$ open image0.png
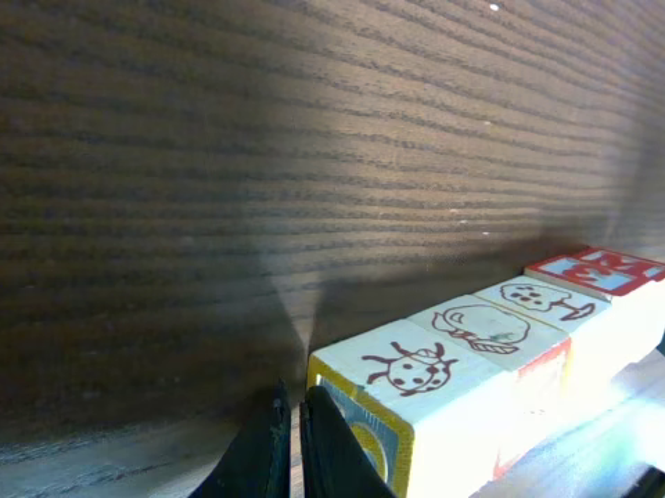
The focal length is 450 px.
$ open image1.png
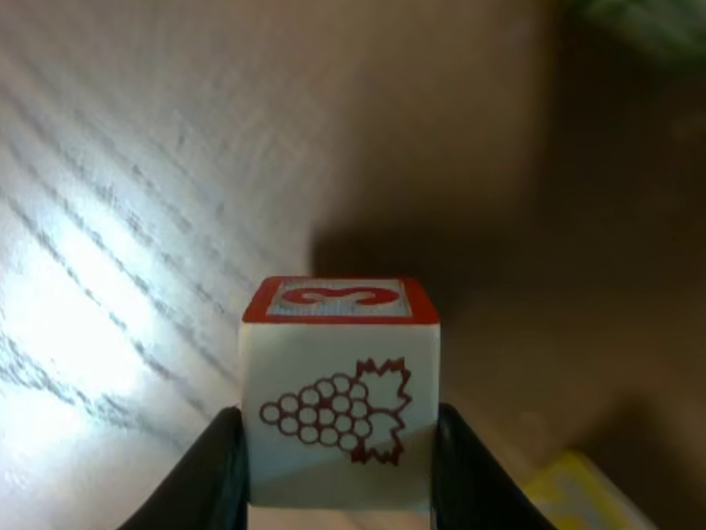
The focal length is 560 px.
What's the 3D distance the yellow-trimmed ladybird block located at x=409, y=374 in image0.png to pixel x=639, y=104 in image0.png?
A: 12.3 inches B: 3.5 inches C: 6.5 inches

C

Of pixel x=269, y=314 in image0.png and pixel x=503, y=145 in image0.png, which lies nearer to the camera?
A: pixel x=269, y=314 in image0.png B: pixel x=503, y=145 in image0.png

A

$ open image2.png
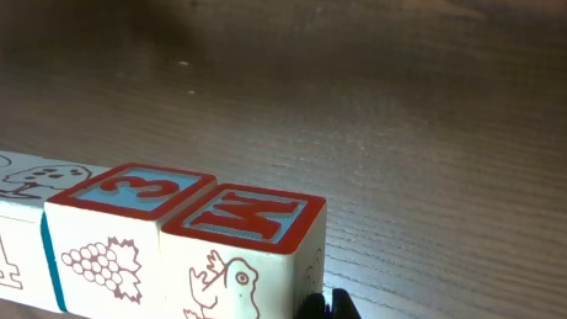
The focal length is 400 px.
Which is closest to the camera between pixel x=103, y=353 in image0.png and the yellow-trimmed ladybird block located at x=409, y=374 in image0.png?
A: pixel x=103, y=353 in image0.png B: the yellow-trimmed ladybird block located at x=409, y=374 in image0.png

A

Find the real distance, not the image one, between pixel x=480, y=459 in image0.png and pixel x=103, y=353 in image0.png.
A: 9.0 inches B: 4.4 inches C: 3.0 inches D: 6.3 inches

C

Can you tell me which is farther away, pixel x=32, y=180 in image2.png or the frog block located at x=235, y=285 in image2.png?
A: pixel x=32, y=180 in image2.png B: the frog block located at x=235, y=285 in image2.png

A

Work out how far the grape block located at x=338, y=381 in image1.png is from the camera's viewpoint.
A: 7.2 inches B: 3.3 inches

B

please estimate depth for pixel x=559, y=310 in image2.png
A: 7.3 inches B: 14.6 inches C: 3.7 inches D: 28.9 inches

A

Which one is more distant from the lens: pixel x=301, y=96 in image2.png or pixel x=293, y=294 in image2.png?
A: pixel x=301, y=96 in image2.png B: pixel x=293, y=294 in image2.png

A

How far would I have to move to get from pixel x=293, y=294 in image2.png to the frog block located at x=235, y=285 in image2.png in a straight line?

0.4 inches

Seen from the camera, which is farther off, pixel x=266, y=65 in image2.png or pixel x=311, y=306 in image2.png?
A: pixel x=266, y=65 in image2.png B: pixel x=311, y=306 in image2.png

A

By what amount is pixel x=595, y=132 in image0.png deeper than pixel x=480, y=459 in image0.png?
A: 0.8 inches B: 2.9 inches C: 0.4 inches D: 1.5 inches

B

